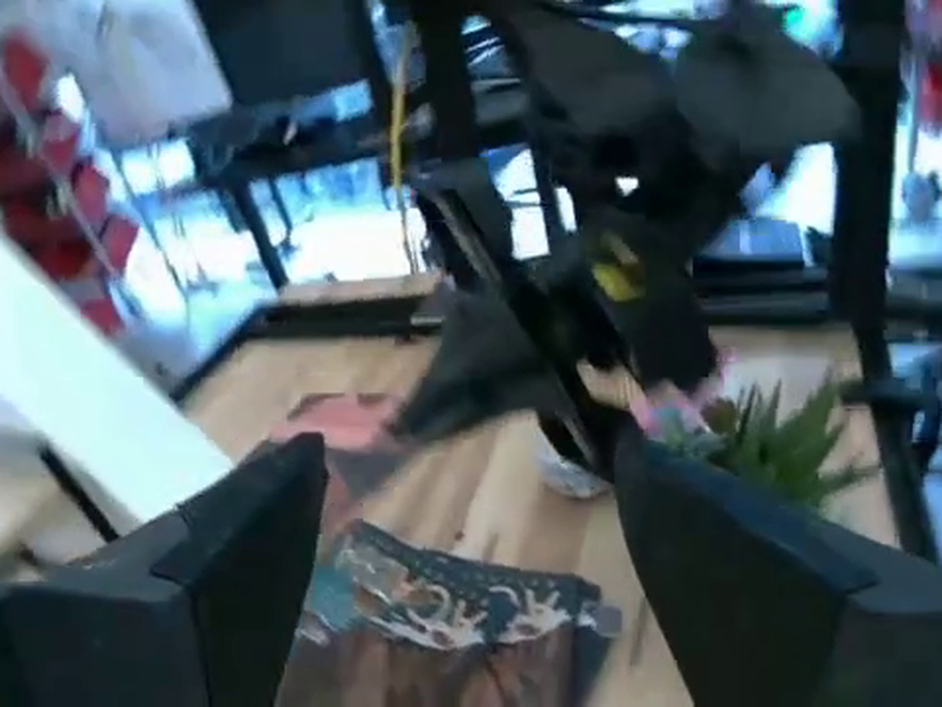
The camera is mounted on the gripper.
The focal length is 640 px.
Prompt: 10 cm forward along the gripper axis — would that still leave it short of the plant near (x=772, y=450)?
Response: Yes.

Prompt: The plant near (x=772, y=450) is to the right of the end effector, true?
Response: Yes.

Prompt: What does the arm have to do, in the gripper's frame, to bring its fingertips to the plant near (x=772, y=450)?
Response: Right 20.2 cm, down 11.7 cm, forward 22.7 cm.

